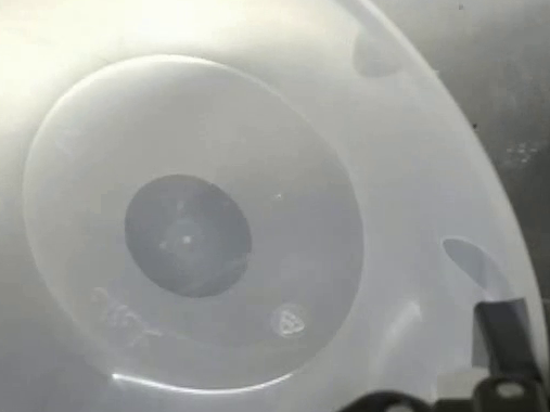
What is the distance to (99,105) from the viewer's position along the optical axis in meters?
0.24

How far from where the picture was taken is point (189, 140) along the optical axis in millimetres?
233

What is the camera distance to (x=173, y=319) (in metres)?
0.25

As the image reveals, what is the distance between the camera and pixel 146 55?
22.8 centimetres

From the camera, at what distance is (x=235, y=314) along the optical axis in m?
0.24

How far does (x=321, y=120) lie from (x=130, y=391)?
10.2 centimetres

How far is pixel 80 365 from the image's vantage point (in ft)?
0.81

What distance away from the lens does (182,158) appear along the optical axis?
23.5 centimetres

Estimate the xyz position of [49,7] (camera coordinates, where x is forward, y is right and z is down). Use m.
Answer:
(0.214, -0.056, -0.049)

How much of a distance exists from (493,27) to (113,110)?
10.8cm

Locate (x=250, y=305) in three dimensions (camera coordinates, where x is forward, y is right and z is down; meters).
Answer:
(0.241, -0.007, 0.030)

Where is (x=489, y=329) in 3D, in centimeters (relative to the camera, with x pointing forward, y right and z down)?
(14.8, 4.1, 2.4)

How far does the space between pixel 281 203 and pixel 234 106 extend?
3.0cm

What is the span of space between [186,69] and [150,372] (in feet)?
0.30

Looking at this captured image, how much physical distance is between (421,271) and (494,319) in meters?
0.06

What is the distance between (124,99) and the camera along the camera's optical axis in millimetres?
234

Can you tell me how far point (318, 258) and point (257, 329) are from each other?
0.097 feet

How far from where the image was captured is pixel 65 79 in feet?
0.76
